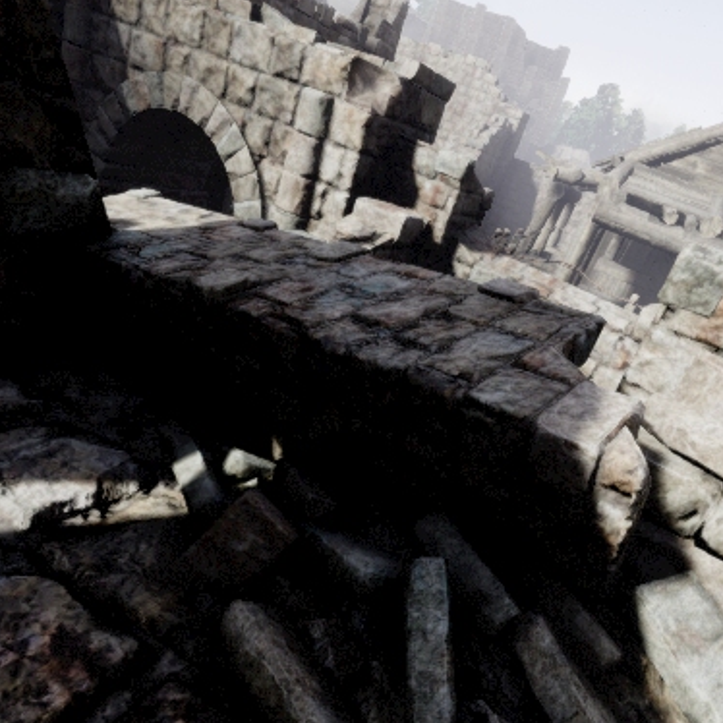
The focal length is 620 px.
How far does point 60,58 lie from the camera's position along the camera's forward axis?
4073 millimetres

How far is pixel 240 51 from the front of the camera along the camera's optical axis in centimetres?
914

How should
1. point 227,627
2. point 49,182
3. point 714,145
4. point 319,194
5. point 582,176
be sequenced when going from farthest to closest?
point 582,176
point 714,145
point 319,194
point 49,182
point 227,627

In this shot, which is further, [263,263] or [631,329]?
[631,329]

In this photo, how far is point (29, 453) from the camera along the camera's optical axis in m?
3.55

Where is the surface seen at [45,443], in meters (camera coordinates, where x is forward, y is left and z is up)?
(3.68, 1.83, -0.50)

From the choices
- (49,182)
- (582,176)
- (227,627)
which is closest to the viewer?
(227,627)

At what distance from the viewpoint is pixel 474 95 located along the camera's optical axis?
32.1 m

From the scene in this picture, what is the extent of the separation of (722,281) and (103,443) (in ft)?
11.6

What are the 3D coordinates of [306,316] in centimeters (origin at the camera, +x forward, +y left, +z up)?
(345, 29, 22)

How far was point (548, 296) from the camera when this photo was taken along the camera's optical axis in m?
8.58

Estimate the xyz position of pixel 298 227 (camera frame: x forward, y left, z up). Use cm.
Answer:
(898, 84, 178)

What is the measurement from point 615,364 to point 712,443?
582 centimetres

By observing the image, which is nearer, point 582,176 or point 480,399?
point 480,399

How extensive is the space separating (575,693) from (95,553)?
2.25 meters

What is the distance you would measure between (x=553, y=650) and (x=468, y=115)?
3314 cm

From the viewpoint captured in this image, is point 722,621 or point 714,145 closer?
point 722,621

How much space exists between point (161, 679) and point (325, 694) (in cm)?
67

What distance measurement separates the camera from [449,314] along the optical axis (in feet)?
11.4

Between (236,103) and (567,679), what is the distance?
890cm

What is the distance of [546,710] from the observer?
2134 mm

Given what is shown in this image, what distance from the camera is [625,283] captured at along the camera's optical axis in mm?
15288

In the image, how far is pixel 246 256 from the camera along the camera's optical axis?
14.6ft
